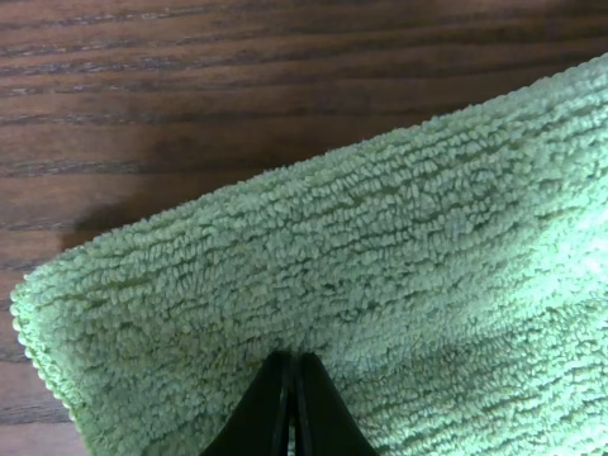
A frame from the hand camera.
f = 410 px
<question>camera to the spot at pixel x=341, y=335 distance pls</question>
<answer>8.9 centimetres.</answer>
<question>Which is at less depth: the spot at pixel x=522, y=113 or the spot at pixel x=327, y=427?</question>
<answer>The spot at pixel x=327, y=427.</answer>
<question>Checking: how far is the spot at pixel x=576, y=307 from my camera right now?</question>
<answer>9.4 centimetres.</answer>
